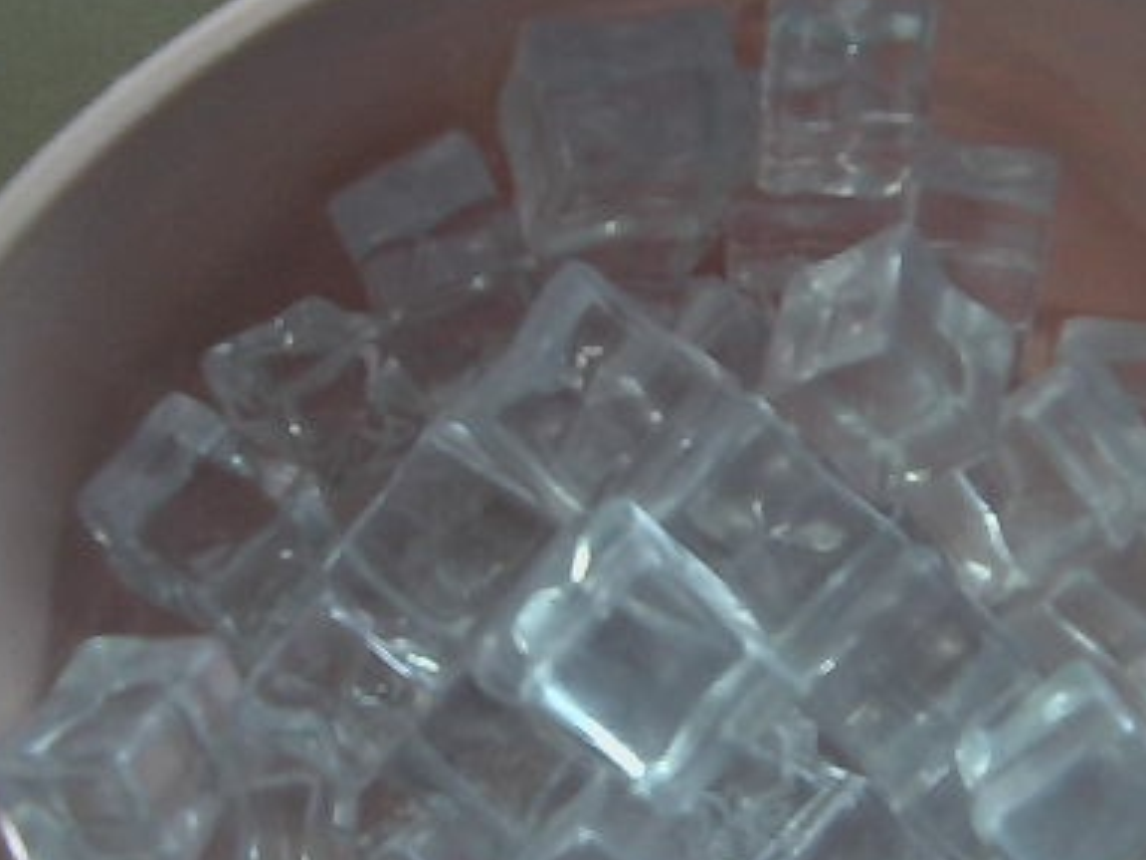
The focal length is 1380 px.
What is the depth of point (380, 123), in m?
0.16
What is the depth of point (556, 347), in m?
0.17
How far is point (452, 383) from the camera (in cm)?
17.0
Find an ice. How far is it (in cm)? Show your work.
Position in the image: (219, 533)
Edge pixels: (110, 458), (312, 596)
Size in pixels = √((312 - 110)² + (596 - 458)²) = 245 px
Physical size ≈ 3.0 cm
Depth = focal length · physical size / size in pixels = 1380 · 3.0 / 245 = 16.9 cm
